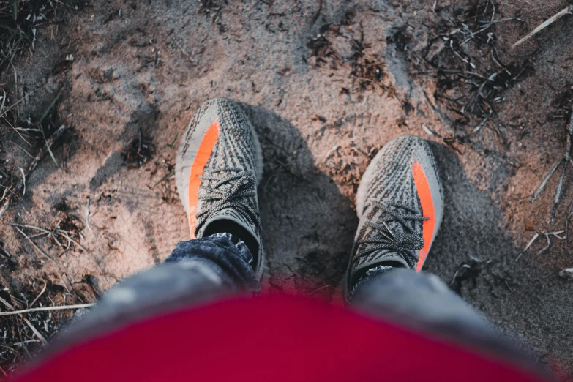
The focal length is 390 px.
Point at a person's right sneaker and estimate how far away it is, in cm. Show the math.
Pixel: (396, 210)
Edges: (347, 296), (419, 138)
Size in the image = √((419 − 347)² + (296 − 138)²) = 174 px
Actual size ≈ 23.1 cm
Depth = focal length × actual size / size in the image = 390 × 23.1 / 174 = 51.8 cm
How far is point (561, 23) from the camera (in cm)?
49.4
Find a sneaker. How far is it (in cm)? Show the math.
Pixel: (222, 175)
Edges: (210, 99), (258, 278)
Size in the image = √((258 − 210)² + (278 − 99)²) = 185 px
Actual size ≈ 24.9 cm
Depth = focal length × actual size / size in the image = 390 × 24.9 / 185 = 52.5 cm
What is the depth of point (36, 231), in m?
0.535
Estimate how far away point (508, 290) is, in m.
0.519
